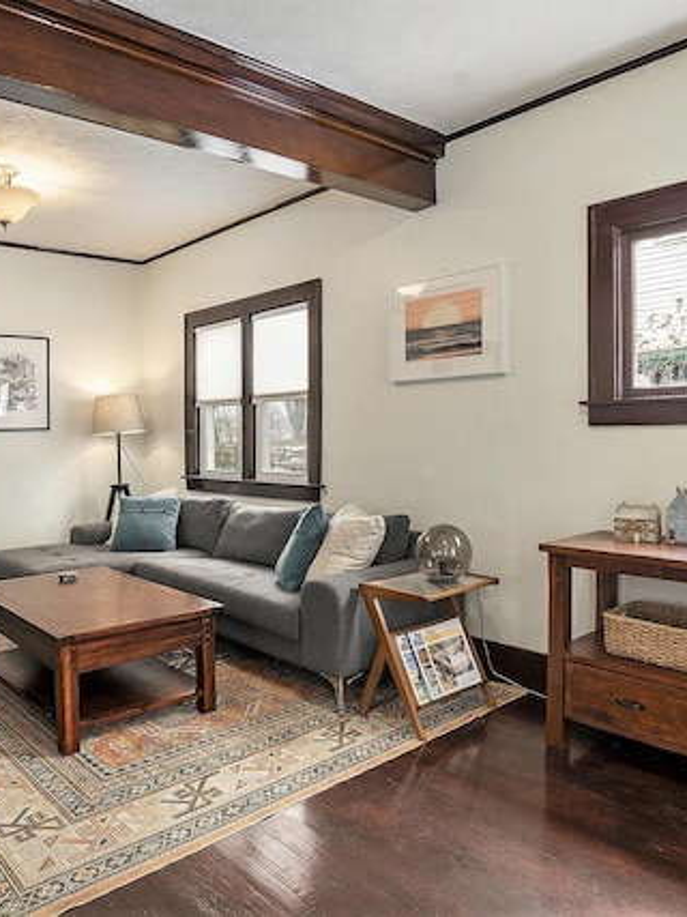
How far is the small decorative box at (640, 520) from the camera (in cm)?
282.2
